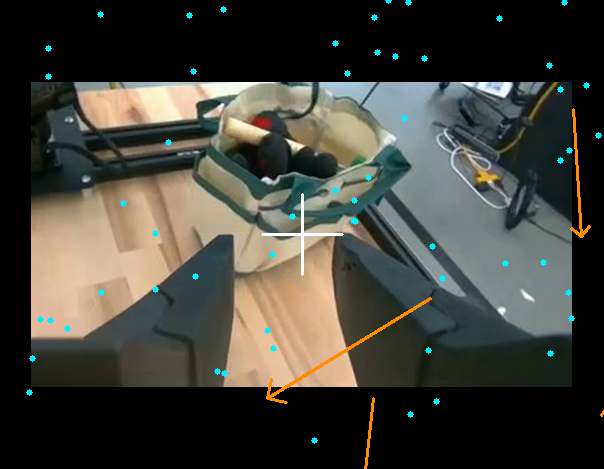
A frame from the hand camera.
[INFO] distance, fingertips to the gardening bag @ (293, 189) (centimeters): 24.5
